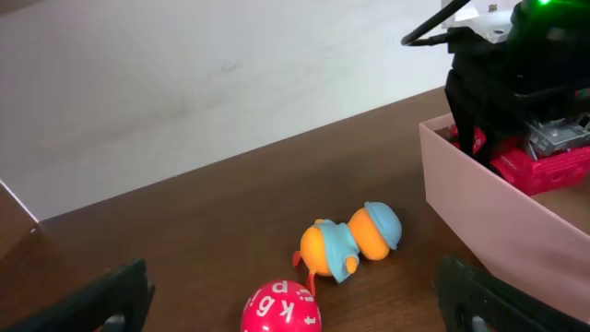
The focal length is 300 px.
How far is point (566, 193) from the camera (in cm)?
29.6
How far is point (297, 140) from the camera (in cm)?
60.0
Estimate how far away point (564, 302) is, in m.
0.171
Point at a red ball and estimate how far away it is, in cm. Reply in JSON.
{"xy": [281, 310], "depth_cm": 21.2}
